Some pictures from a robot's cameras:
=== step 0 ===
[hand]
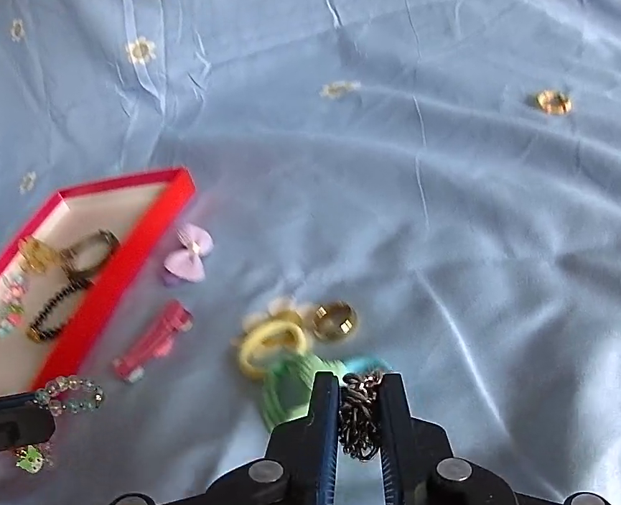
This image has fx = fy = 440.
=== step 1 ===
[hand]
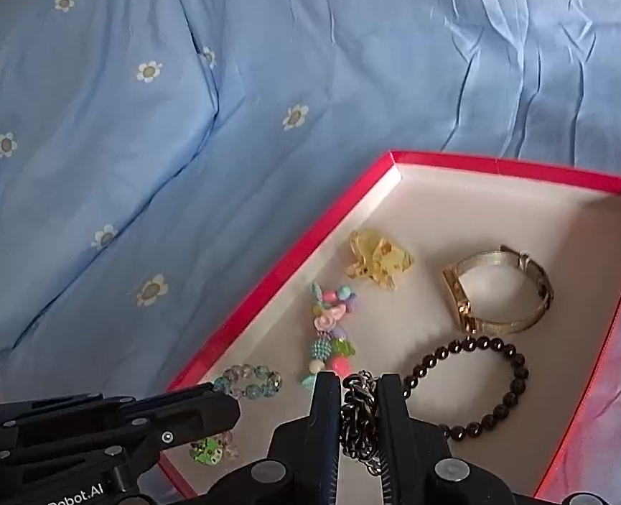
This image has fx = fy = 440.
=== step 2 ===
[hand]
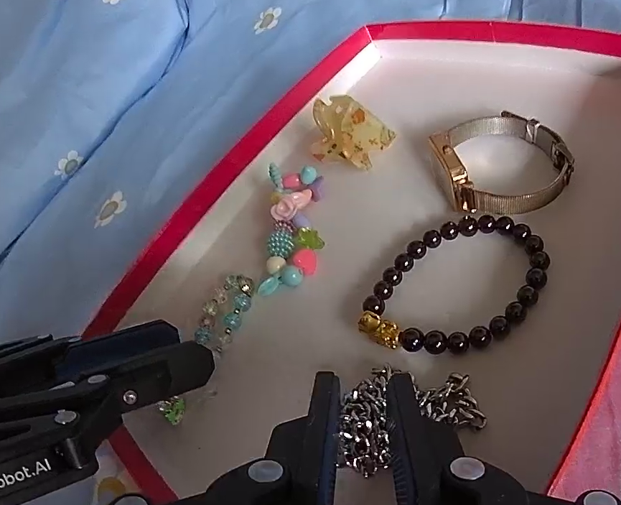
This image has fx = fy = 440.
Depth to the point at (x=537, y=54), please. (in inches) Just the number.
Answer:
8.3
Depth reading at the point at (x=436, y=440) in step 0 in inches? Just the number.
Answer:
3.3
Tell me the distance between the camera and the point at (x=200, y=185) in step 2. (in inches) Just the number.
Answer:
9.4
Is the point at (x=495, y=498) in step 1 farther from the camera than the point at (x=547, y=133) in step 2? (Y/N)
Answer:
N.
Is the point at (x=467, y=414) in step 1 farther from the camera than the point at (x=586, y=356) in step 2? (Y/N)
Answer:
Y.
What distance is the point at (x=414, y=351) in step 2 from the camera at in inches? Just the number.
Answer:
5.9
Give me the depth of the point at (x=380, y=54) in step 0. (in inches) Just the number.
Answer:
18.0
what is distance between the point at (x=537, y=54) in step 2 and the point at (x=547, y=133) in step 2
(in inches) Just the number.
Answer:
3.0
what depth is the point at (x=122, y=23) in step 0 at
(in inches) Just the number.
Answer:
22.3
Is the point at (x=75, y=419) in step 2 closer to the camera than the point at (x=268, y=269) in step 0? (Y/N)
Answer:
Y.
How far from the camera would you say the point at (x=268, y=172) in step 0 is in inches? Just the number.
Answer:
14.7
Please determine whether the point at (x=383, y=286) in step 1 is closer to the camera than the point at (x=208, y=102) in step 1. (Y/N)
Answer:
Y.
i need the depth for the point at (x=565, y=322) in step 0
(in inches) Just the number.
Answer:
6.7
